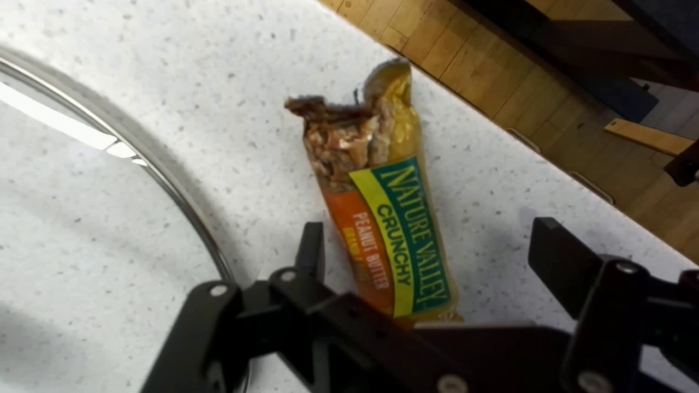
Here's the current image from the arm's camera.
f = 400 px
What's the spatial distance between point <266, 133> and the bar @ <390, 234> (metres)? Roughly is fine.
About 0.06 m.
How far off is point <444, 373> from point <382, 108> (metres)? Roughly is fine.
Straight line: 0.09 m.
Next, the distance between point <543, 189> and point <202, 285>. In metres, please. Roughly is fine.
Approximately 0.14 m.
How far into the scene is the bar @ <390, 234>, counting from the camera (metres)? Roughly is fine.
Maybe 0.15 m.
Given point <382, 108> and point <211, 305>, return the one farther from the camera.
That would be point <382, 108>.
